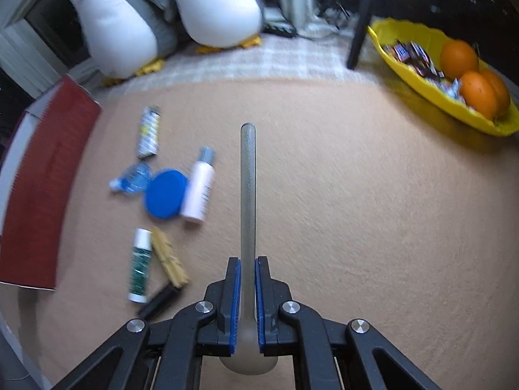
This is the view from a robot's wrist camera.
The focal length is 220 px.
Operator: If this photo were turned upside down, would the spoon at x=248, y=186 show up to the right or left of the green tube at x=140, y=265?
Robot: left
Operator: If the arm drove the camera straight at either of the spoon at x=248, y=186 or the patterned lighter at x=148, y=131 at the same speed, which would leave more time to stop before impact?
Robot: the patterned lighter
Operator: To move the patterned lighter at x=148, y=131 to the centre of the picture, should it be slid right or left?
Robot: right
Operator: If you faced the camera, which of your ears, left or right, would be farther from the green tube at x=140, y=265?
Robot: left
